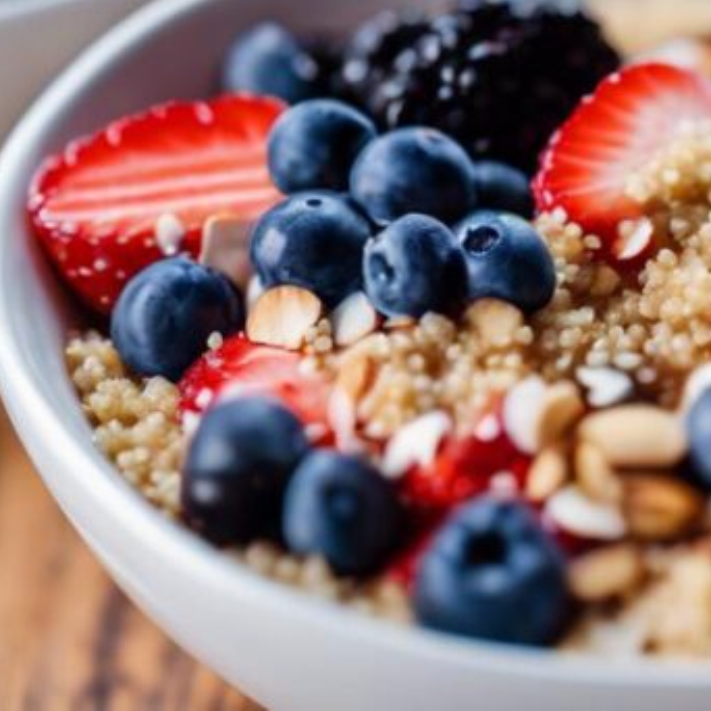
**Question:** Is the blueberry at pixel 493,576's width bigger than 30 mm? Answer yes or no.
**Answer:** no

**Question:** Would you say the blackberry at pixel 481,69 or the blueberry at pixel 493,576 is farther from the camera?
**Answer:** the blackberry

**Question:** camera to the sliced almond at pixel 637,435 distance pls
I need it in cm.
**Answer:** 27.1 cm

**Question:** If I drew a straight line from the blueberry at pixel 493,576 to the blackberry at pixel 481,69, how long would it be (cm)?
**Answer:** 7.8 cm

